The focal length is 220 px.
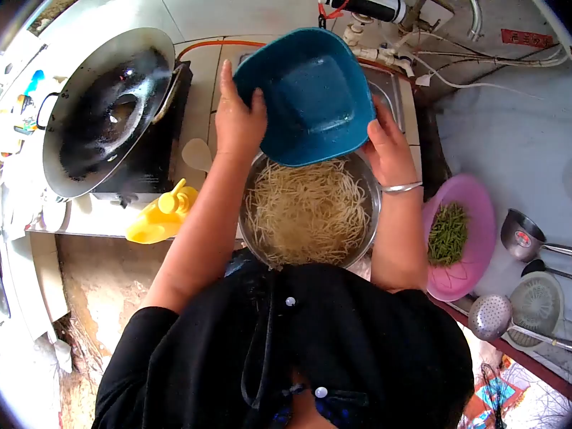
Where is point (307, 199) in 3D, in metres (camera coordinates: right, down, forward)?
(0.047, -0.032, 0.473)

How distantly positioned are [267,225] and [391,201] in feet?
0.852

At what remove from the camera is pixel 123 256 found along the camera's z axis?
1.344 m

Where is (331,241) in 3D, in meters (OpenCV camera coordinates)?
(0.103, 0.060, 0.484)

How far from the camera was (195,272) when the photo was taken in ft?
0.771

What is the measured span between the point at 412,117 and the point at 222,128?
56.7cm

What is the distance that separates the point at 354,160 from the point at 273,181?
19.1cm

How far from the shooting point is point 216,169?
0.279 m

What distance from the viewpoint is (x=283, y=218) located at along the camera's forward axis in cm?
47.1

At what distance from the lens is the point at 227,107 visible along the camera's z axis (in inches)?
10.39

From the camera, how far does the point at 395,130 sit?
25.3cm

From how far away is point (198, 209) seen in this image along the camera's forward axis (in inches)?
10.39

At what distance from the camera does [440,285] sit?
48.6 cm

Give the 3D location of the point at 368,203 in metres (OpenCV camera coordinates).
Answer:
(0.189, -0.025, 0.483)

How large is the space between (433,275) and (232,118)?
2.153ft

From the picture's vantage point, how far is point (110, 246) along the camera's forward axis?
1228mm
